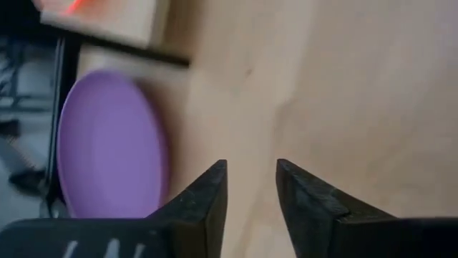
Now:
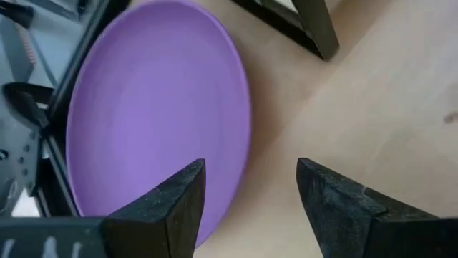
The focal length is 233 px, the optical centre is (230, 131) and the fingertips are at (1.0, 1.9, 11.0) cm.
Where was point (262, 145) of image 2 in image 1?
[174, 140]
